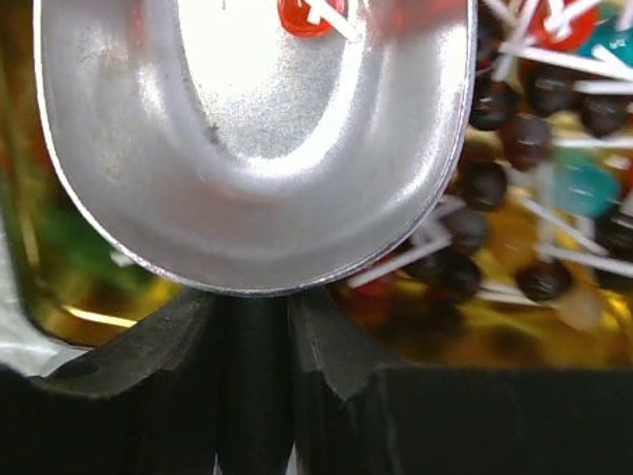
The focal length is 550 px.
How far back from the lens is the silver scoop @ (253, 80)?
The depth is 121 mm.
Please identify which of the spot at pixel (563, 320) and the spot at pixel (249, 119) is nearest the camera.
Pretty sure it's the spot at pixel (249, 119).
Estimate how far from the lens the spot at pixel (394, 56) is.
Looks like 116 mm.
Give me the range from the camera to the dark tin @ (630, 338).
Approximately 160 mm.
